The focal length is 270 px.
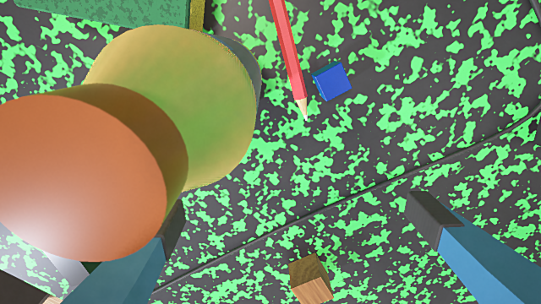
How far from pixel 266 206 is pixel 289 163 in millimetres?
44

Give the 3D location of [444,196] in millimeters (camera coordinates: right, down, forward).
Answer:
(148, 38, 225)

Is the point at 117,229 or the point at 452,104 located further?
the point at 452,104

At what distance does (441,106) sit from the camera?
197mm

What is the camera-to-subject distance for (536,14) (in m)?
0.173

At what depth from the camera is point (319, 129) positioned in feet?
0.664

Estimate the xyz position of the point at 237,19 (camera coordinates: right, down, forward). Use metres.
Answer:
(-0.021, -0.087, 0.174)

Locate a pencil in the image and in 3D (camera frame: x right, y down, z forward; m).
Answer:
(289, 53), at (0.012, -0.064, 0.174)

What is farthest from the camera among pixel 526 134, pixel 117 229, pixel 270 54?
pixel 526 134

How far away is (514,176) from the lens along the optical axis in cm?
21.9

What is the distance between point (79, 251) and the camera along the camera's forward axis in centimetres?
4.7

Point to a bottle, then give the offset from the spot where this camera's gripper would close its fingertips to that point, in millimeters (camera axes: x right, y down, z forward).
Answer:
[123,146], offset (-32, -23, -67)

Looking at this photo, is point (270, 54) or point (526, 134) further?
point (526, 134)

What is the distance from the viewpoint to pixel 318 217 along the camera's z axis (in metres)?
0.232

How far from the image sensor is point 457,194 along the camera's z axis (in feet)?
0.738

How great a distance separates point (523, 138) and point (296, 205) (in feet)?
0.608

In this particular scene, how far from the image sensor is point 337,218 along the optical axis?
0.232 meters

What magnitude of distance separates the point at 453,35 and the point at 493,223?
171 millimetres

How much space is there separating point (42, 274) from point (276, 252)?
22.4 centimetres

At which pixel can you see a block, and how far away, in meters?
(331, 80), 0.171 meters
